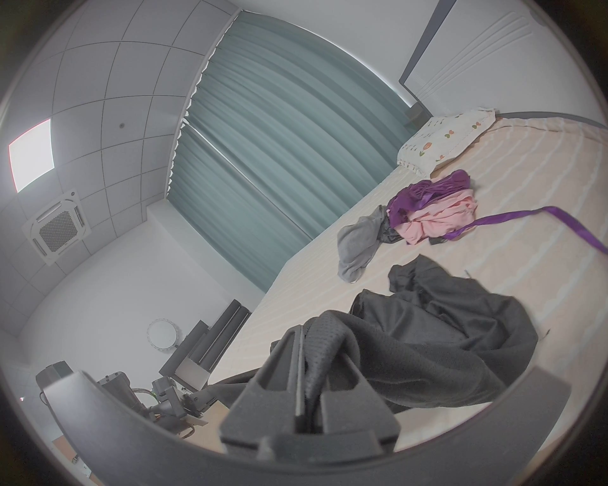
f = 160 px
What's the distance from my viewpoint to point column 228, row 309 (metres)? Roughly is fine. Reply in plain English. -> The z-distance from the camera to point column 228, row 309 is 2.46m.
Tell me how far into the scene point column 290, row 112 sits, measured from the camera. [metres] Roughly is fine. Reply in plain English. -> The camera sees point column 290, row 112 at a depth of 1.35m.
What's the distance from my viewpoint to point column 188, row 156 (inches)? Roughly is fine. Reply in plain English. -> The z-distance from the camera to point column 188, row 156 is 78in.
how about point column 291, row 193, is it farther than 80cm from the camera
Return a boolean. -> True
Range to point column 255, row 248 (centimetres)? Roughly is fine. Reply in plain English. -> From the lens, point column 255, row 248 is about 245cm away.
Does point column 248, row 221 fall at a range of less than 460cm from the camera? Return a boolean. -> True
